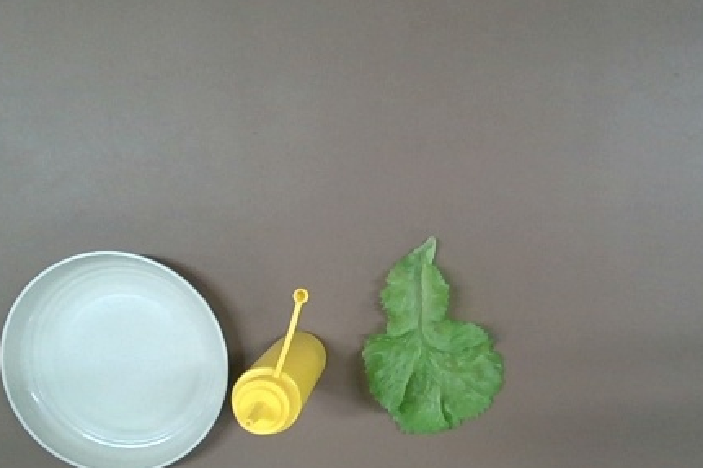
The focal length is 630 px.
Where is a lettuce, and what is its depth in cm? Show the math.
Location: (433, 351)
Opposite edges: (385, 284), (462, 422)
Size in the image = √((462 - 385)² + (422 - 284)²) = 158 px
Physical size ≈ 14.0 cm
Distance = focal length · physical size / size in the image = 630 · 14.0 / 158 = 55.8 cm
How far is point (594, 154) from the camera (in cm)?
54.1
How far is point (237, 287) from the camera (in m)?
0.557
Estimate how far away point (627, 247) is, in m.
0.550
